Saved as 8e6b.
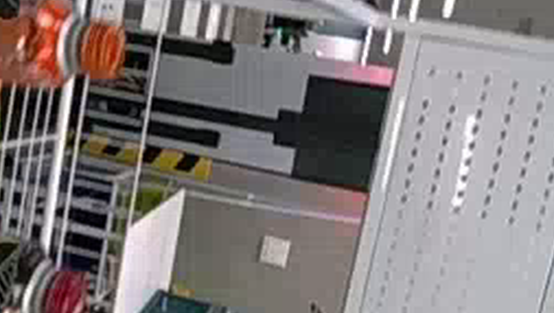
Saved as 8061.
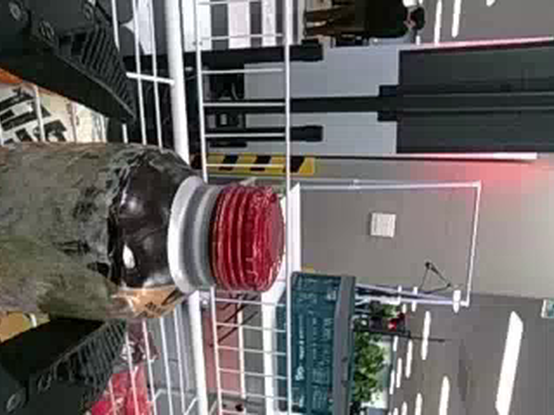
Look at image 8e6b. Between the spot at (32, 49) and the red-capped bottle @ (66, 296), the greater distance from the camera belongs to the red-capped bottle @ (66, 296).
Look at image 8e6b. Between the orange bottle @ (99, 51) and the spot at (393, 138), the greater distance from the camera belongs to the spot at (393, 138).
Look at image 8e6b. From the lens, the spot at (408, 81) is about 18.9 inches away.
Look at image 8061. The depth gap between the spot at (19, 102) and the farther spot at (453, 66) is 33.9 inches.
